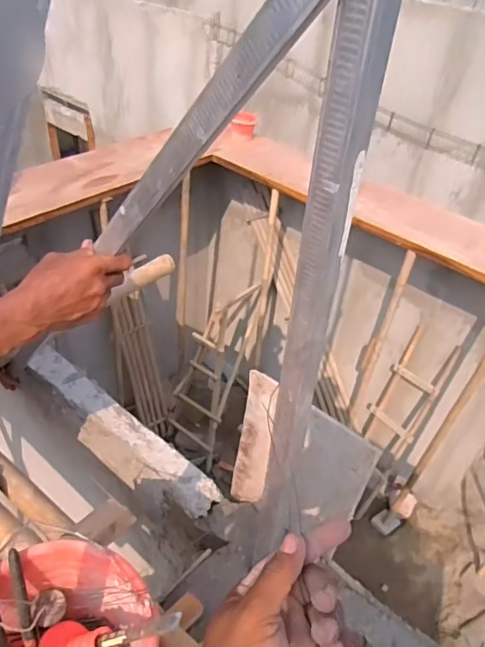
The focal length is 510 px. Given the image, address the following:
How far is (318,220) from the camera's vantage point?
1.441ft

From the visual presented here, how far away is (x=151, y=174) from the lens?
54.7 centimetres

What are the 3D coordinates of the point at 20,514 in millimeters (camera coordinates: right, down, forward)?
(-368, 324, 803)

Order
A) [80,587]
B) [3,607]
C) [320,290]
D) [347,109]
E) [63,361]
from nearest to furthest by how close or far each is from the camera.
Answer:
[347,109] → [320,290] → [3,607] → [80,587] → [63,361]

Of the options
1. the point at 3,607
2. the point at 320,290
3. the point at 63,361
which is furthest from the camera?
the point at 63,361

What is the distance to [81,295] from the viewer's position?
63.8 cm

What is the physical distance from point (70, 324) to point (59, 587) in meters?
0.346

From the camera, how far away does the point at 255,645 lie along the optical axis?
279 millimetres

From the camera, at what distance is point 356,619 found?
2.619 feet

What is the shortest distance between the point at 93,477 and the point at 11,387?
0.310m

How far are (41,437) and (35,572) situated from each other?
0.827 m

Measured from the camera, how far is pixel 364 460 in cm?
72.3

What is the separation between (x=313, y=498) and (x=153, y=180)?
0.578m

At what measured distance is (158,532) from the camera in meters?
1.087

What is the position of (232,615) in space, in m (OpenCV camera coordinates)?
(-0.006, 0.185, 0.294)

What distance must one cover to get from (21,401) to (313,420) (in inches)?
35.04

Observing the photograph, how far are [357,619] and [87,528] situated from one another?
0.482 m

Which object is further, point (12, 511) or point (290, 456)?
point (12, 511)

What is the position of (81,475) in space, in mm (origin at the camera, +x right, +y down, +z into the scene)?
(-425, 412, 1293)

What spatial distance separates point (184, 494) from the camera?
3.150ft

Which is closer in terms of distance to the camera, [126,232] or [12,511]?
[126,232]

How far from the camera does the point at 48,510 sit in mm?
813
